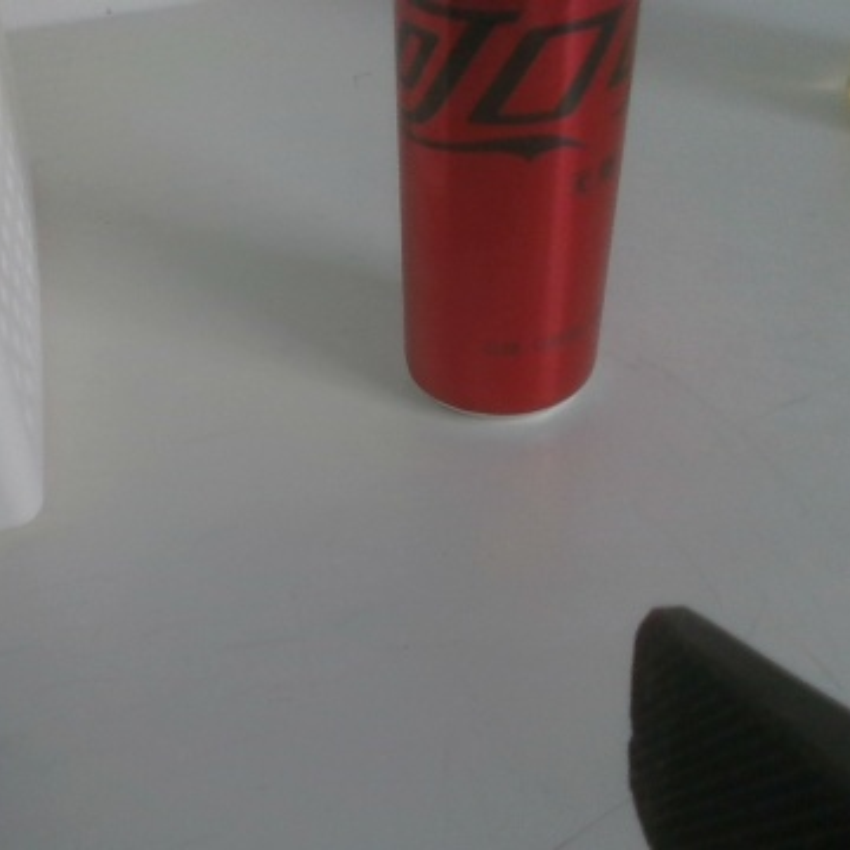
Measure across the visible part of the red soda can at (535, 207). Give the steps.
Actual size ≈ 5.1 cm
Edge pixels: (402, 207), (615, 207)
Size in the image = 615 - 402 = 213 px
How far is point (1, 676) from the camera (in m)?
0.270
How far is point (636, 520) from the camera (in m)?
0.282
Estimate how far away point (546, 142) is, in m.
0.235
